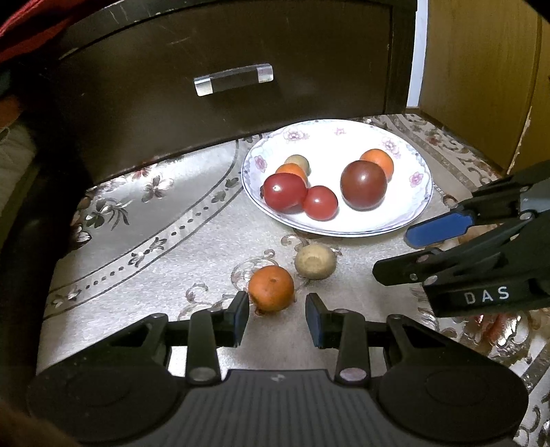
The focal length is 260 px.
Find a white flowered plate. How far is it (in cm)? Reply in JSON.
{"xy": [344, 137], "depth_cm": 27.7}
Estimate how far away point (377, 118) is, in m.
0.331
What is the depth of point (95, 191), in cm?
27.6
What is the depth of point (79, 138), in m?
0.232
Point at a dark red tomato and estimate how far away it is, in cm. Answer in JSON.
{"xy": [363, 185], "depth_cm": 19.4}
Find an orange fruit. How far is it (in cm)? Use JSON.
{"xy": [272, 289], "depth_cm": 15.9}
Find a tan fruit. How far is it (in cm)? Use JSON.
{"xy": [316, 260], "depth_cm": 17.3}
